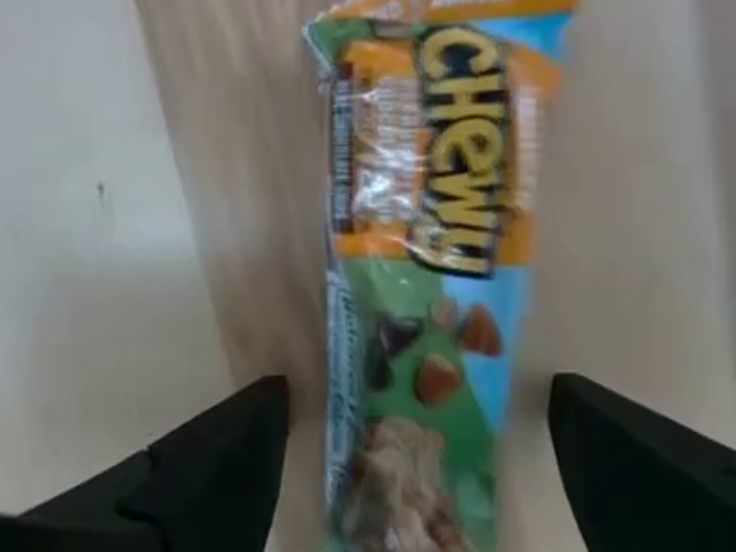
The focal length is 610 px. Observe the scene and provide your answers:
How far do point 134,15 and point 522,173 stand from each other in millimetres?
67

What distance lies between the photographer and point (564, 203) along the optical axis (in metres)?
0.105

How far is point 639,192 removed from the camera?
0.105 m

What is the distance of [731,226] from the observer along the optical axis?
0.348ft

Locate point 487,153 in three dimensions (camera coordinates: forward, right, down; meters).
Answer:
(0.085, 0.017, -0.017)

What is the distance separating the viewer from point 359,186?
87 millimetres

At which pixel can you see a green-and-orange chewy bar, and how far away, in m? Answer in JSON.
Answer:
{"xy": [417, 312], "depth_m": 0.088}

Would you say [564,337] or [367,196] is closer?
[367,196]

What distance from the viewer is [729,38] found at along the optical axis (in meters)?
0.102

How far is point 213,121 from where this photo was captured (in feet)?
0.334

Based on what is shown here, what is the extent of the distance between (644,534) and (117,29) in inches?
4.23

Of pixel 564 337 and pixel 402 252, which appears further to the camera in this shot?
pixel 564 337

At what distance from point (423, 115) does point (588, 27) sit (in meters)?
0.037

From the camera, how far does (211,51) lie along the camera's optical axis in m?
0.100

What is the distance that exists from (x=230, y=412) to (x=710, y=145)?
91 mm

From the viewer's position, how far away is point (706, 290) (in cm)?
10.8

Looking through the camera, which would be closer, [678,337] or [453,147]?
[453,147]

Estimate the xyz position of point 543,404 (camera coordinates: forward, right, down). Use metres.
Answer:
(0.110, 0.032, 0.023)
